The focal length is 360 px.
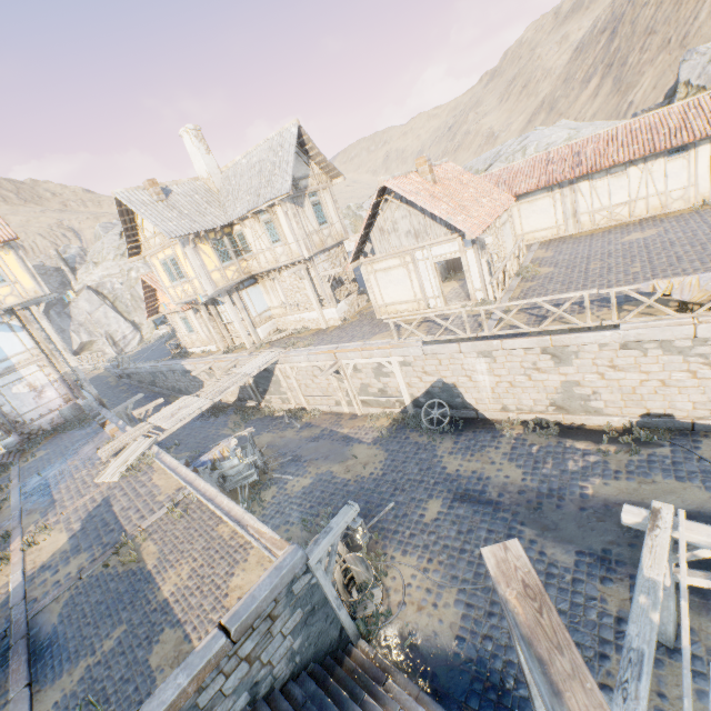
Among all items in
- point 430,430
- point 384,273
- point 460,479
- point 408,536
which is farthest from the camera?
point 384,273

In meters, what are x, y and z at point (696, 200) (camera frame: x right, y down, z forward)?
(16.12, -7.34, 16.83)

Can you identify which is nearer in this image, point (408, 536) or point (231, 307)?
point (408, 536)

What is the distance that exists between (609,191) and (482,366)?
1355 centimetres

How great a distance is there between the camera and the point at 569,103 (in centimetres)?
5728

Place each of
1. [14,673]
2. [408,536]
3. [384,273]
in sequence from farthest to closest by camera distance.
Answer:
1. [384,273]
2. [408,536]
3. [14,673]

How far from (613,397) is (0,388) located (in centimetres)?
2800

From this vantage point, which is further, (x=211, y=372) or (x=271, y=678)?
(x=211, y=372)

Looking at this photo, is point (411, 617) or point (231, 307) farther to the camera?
point (231, 307)

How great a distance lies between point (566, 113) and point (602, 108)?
8.87 metres

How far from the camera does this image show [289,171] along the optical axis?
54.9ft

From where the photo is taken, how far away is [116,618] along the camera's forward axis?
6.90 m

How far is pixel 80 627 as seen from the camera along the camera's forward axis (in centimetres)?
701

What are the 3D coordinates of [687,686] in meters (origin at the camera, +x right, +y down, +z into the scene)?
(3.48, 3.47, 3.73)

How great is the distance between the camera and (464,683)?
22.3ft

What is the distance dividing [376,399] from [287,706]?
11.0 m

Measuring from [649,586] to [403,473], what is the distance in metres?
8.18

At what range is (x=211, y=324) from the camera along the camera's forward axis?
22234 millimetres

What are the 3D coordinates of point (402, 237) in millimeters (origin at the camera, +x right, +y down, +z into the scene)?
(2046, -5127, 15406)

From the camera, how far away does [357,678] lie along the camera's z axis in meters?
7.01

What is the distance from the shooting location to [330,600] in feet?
24.1

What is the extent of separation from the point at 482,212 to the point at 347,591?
48.1 feet

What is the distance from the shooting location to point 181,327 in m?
25.9
